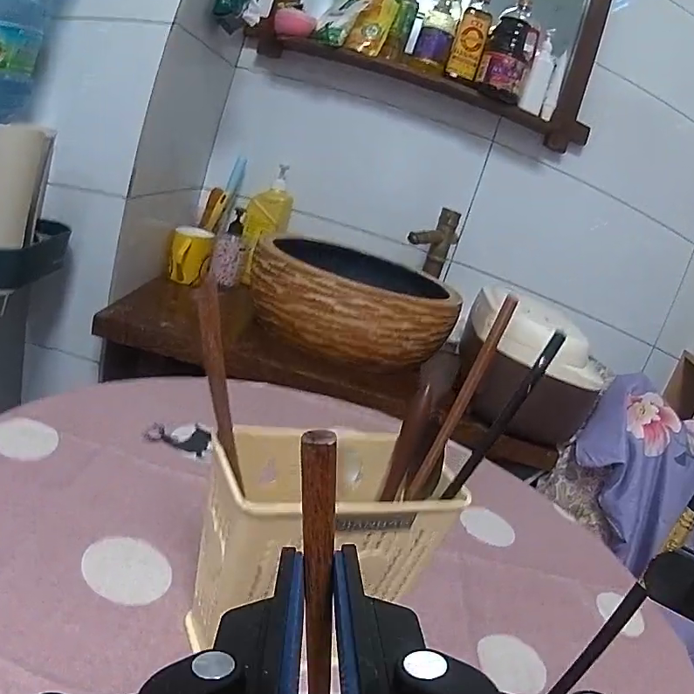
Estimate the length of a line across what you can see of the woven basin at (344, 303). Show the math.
Physical size ≈ 33.9 cm
Edge pixels: (252, 273), (446, 338)
Size in pixels = √((446 − 252)² + (338 − 273)²) = 205 px
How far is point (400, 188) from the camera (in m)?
1.087
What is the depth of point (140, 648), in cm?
32.0
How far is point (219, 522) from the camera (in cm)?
27.5
